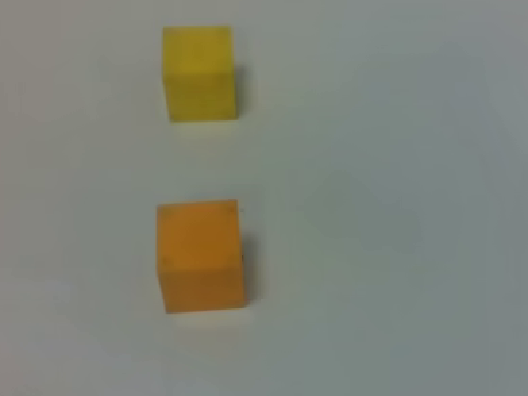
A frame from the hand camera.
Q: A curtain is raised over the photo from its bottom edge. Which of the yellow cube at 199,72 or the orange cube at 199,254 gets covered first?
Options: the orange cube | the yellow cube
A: the orange cube
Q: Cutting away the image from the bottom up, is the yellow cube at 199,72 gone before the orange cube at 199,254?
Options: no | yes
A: no
